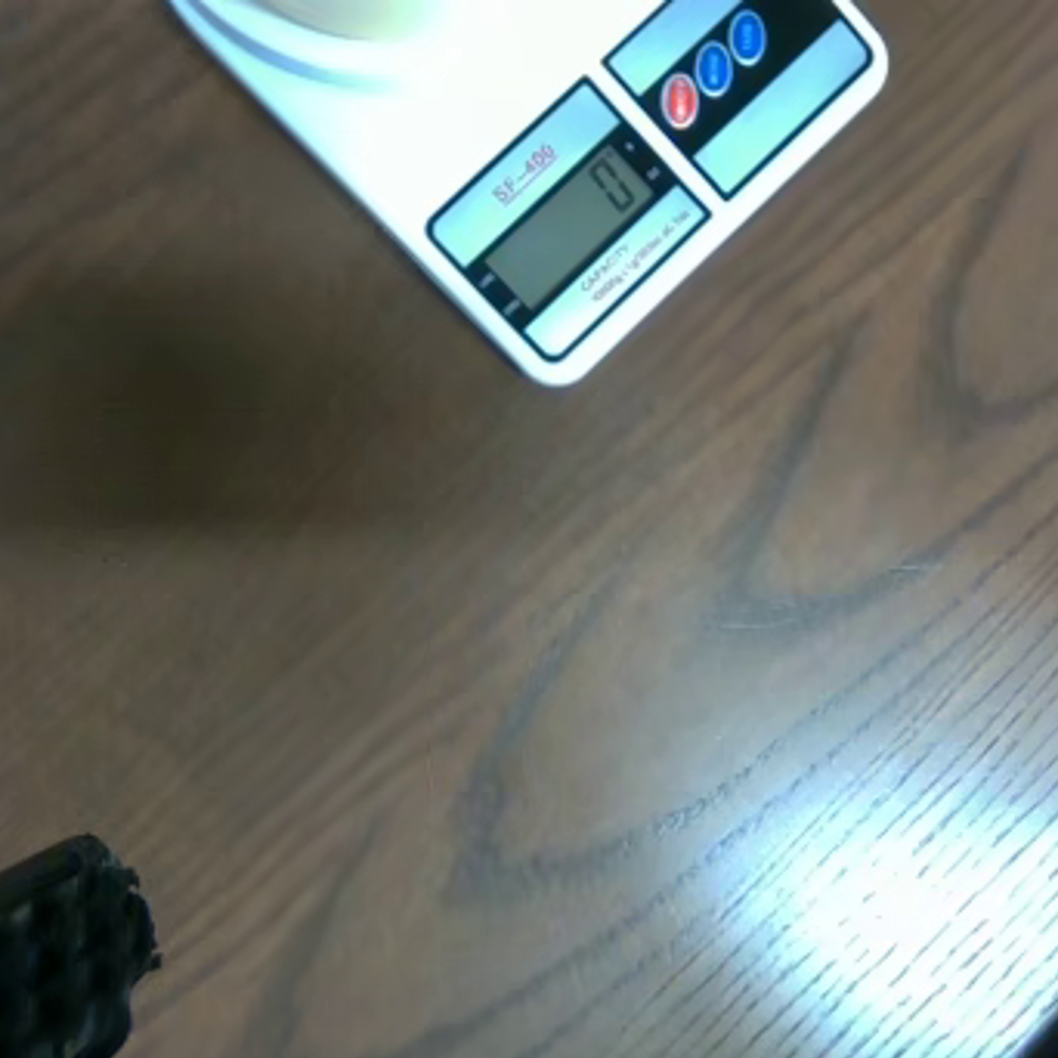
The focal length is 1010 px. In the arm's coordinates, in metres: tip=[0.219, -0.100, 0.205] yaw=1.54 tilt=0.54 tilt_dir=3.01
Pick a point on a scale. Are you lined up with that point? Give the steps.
Scale: pixel (564, 137)
Going straight down, the gripper lands at: (585, 723)
Error right in the image ≈ -0.009 m
Error up in the image ≈ 0.173 m
Image right, in the arm's axes = (cos(yaw), sin(yaw)) = (cos(1.54), sin(1.54)) = (0.031, 1.000)
Image up, in the arm's axes = (-sin(yaw), cos(yaw)) = (-1.000, 0.031)
Move = error right * image right + error up * image up = -0.009 * (0.031, 1.000) + 0.173 * (-1.000, 0.031) = (-0.173, -0.004) m
Goal = tip + move = (0.219, -0.100) + (-0.173, -0.004) = (0.046, -0.104) m
Length of the move = sqrt((-0.173)^2 + (-0.004)^2) = 0.173 m
Lined up (within 0.02 m)? 0.173 >= 0.02, so no
